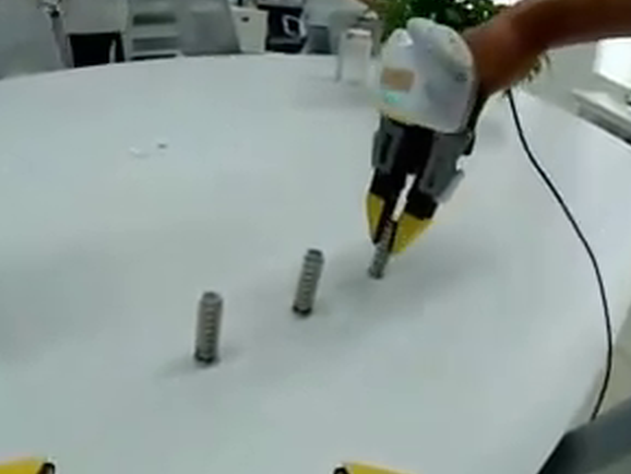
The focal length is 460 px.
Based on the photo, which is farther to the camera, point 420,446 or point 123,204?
point 123,204

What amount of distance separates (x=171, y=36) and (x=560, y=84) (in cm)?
413.2

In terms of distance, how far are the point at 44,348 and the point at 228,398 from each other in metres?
0.14

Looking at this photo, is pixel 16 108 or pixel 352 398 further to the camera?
pixel 16 108

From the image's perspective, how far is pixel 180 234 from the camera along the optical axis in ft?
1.44

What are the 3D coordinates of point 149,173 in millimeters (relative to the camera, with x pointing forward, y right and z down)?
(541, -203, -80)

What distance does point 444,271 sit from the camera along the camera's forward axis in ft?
1.54

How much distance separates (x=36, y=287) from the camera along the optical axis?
331 millimetres

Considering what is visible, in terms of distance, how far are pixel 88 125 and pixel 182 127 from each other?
0.15m

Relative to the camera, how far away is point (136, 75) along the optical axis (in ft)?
3.19

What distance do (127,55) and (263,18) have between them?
1.10m

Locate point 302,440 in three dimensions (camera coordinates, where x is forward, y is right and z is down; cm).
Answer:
(27.1, -0.4, 12.7)

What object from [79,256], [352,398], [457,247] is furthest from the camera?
[457,247]

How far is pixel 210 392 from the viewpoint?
287 millimetres

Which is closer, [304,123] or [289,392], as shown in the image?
[289,392]

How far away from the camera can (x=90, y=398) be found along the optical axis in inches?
10.15

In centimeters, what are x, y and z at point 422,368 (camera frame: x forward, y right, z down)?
(34.7, 8.7, 10.0)

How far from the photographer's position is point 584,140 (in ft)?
4.30

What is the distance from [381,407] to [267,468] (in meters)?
0.10

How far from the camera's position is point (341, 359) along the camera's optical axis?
339 mm

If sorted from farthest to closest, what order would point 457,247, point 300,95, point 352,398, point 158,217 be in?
point 300,95 → point 457,247 → point 158,217 → point 352,398

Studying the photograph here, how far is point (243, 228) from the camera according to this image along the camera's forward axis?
46.7 centimetres

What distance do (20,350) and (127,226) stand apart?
0.617 ft
